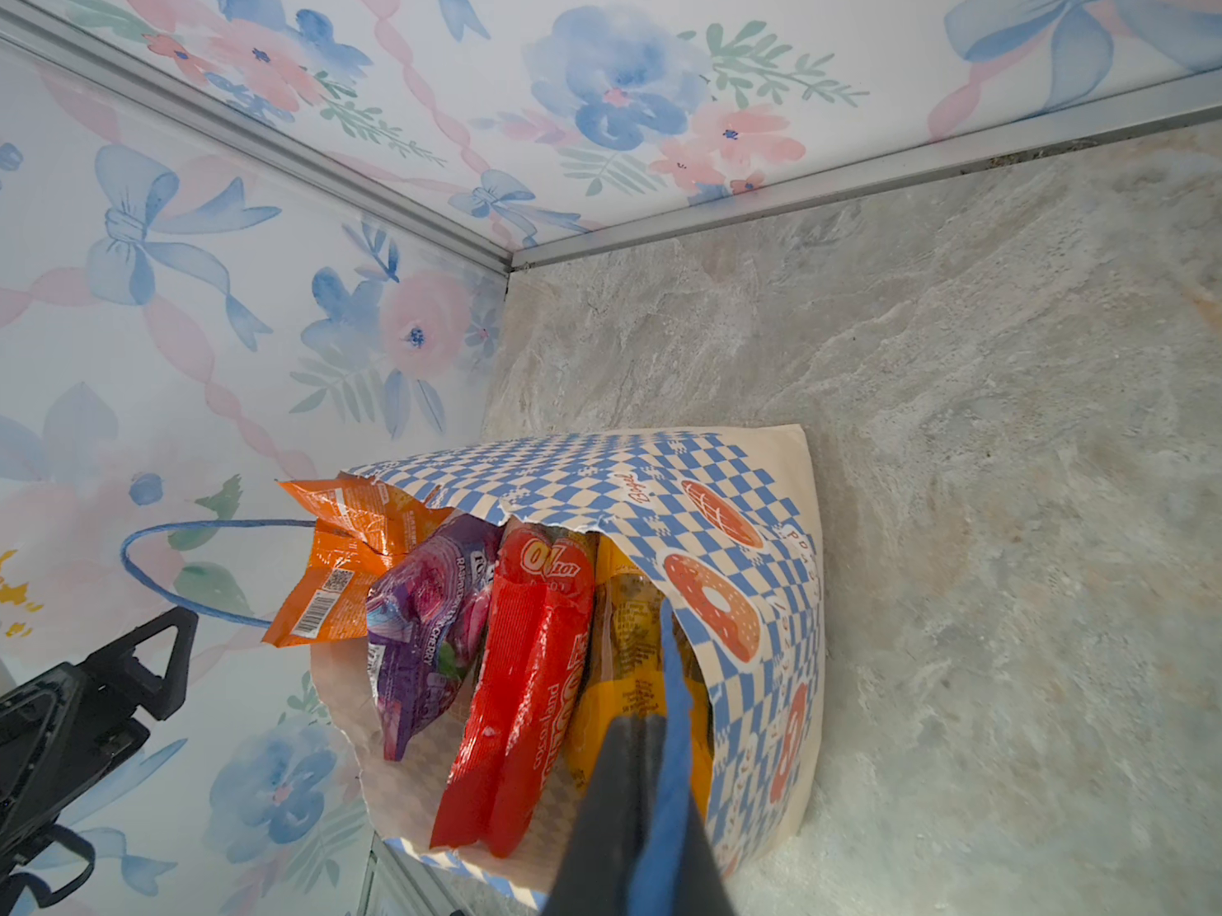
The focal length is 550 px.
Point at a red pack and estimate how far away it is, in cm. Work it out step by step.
Location: (543, 586)
Edges: (477, 684), (573, 706)
Apparent size = sqrt((573 - 477)^2 + (706 - 684)^2) = 98 px
Real size ≈ 4.6 cm
Distance from the camera = focal length * real size / apparent size = 550 * 4.6 / 98 = 25.8 cm
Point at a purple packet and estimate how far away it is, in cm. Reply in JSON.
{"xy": [428, 603], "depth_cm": 30.9}
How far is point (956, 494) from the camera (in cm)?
36.0
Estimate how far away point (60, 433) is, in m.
0.520
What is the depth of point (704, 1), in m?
0.356
